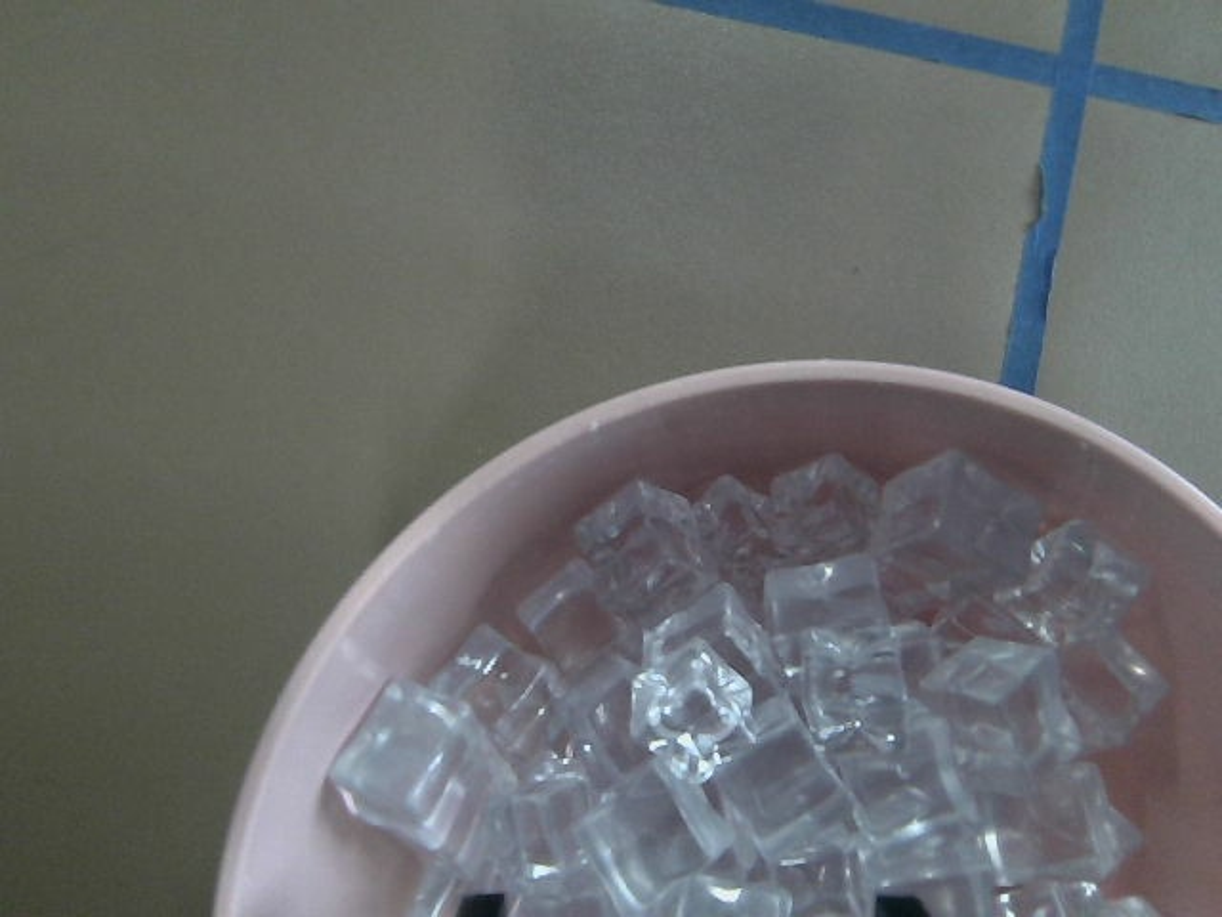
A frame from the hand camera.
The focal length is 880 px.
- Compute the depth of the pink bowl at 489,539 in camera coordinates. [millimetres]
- In camera coordinates, the pink bowl at 489,539 has a depth of 170 mm.
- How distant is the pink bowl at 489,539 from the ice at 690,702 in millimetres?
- The estimated distance from the pink bowl at 489,539 to the ice at 690,702 is 53 mm.
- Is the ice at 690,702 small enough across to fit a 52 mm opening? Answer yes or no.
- yes
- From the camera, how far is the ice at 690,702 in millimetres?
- The estimated depth of the ice at 690,702 from the camera is 179 mm.
